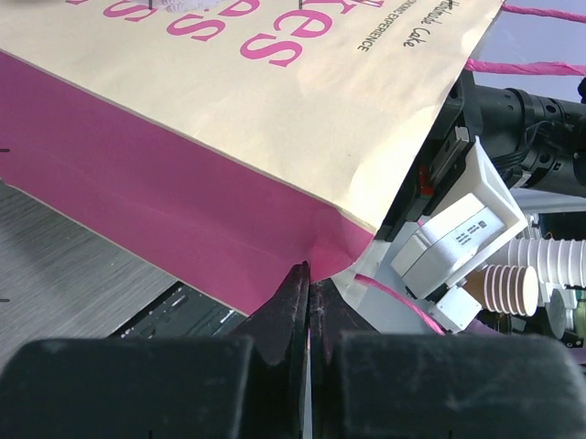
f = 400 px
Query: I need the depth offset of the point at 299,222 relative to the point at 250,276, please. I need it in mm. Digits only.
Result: -41
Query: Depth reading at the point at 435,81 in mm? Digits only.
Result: 137
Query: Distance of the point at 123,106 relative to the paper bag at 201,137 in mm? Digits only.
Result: 30
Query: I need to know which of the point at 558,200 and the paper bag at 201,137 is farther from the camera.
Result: point at 558,200
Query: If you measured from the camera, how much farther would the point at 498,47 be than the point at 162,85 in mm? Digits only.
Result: 557
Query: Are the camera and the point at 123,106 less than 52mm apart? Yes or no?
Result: no
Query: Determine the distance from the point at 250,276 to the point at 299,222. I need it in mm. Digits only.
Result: 51
